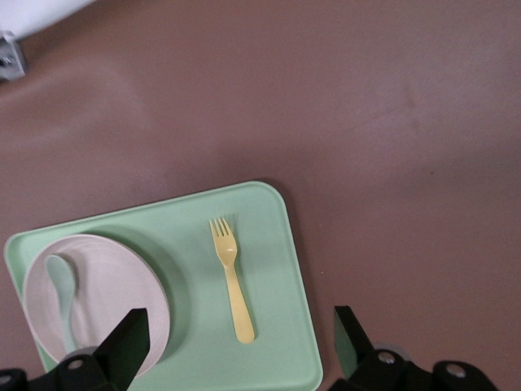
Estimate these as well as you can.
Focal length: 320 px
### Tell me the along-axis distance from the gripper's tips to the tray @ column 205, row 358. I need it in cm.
approx. 21.3 centimetres

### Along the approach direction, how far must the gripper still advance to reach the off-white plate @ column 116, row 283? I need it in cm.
approx. 22.5 centimetres

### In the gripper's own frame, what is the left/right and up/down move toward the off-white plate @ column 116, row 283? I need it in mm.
left: 170 millimetres, down: 75 millimetres

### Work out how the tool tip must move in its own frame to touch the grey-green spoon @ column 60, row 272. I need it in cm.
left: 24.3 centimetres, down: 6.3 centimetres, forward: 22.8 centimetres

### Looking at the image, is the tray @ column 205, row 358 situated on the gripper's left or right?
left

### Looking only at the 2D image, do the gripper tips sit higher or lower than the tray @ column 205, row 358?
higher

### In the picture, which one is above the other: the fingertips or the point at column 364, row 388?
the fingertips

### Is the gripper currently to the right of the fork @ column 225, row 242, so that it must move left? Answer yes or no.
yes

